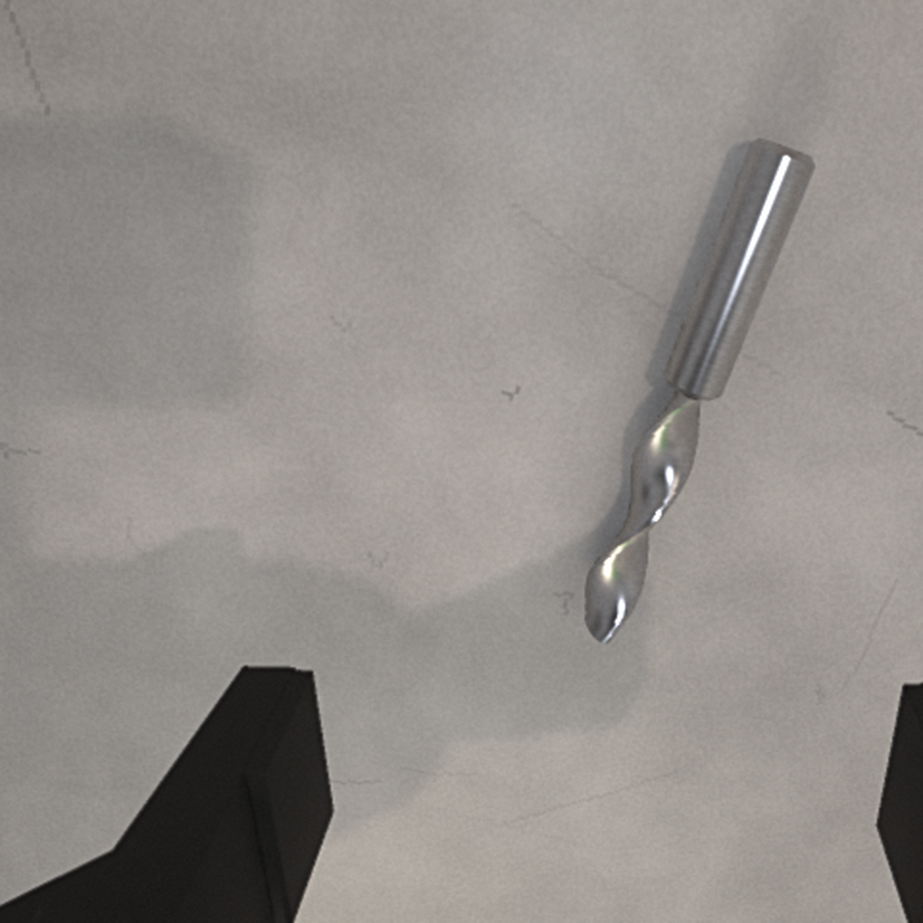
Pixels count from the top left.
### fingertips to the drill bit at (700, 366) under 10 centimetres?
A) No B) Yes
B)

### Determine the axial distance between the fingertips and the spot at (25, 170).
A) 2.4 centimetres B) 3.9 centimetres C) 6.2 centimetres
C)

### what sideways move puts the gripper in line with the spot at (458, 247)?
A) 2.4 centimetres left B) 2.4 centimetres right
A)

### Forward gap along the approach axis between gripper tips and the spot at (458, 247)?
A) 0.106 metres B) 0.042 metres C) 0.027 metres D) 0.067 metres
D)

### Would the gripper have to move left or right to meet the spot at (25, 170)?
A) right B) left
B)

